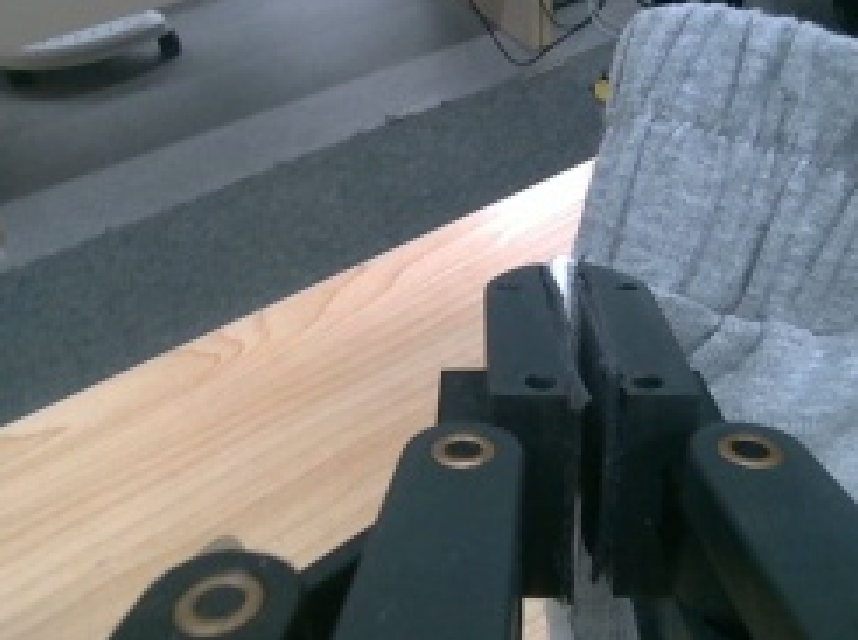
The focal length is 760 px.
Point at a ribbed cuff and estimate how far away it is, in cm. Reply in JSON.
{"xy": [821, 166], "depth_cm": 14.6}
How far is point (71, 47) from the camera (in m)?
1.618
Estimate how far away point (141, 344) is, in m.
1.159
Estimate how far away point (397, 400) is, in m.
0.331
